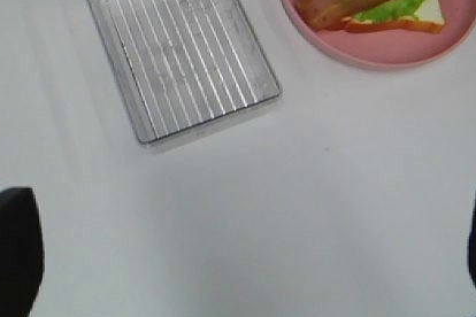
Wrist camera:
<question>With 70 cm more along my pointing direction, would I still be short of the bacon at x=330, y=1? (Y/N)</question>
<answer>N.</answer>
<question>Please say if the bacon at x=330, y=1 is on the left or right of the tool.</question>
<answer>Right.</answer>
